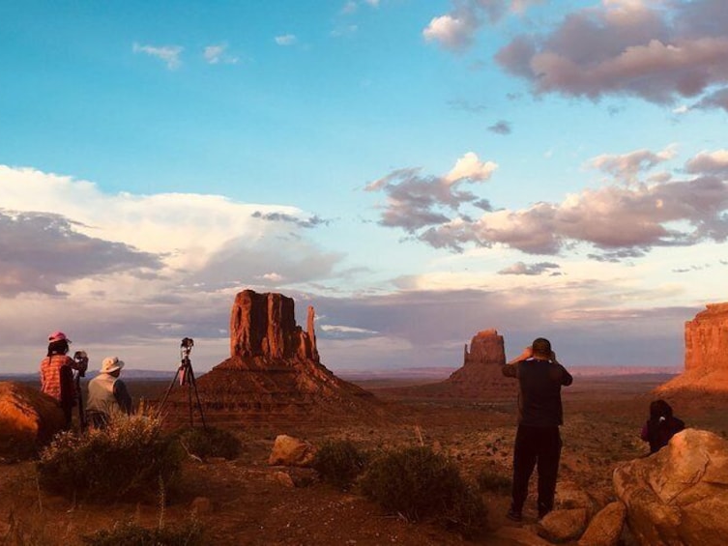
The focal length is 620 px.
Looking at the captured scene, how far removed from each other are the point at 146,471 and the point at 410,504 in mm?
3274

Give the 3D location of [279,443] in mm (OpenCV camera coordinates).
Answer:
(-1720, 3486, 12611)

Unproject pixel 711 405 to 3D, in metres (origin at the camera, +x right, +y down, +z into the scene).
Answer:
(44.38, 16.97, 78.73)

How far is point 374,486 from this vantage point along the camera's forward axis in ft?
26.3

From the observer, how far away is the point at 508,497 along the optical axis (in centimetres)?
1145

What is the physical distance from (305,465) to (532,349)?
239 inches

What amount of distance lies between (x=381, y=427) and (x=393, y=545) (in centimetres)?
5402

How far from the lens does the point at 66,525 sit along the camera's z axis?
670 cm

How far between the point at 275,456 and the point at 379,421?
2144 inches

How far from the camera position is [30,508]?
720 cm

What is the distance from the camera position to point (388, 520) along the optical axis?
7.59m

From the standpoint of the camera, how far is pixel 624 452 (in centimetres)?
2359

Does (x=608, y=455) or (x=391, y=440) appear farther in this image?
(x=391, y=440)

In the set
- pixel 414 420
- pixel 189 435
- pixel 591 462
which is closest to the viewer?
pixel 189 435

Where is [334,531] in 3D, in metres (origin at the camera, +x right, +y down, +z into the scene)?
(-0.35, 3.01, 7.19)

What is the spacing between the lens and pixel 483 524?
7567mm

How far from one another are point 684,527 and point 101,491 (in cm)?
672

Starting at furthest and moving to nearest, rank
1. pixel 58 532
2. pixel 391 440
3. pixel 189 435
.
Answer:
pixel 391 440
pixel 189 435
pixel 58 532

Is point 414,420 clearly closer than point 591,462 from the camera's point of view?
No

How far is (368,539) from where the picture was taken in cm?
699

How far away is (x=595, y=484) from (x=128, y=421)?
11.3 m

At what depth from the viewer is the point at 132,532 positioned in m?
5.62

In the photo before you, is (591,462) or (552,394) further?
(591,462)
